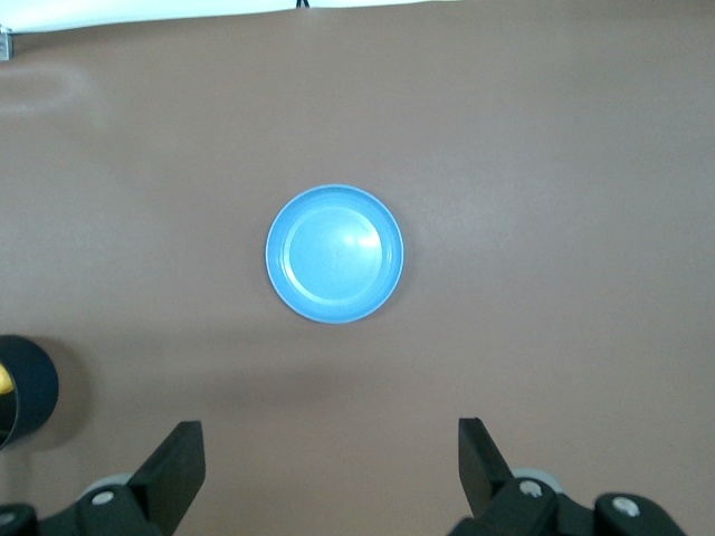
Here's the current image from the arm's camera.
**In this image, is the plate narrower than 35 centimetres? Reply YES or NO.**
YES

